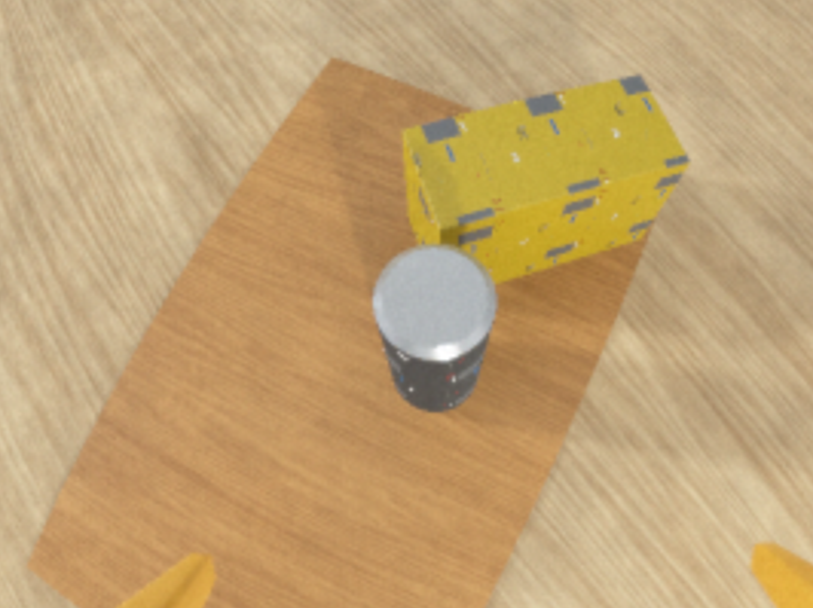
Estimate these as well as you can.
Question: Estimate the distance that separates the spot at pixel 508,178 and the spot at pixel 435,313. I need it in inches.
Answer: 3.8 inches

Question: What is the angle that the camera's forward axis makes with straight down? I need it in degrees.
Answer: 20 degrees

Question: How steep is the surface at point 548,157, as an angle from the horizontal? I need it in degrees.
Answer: 0 degrees

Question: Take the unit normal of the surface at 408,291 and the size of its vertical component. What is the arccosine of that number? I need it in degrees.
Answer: 0 degrees

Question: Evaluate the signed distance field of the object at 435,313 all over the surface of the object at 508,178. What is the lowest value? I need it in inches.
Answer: 0.8 inches

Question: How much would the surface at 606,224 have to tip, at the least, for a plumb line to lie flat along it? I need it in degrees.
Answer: 0 degrees

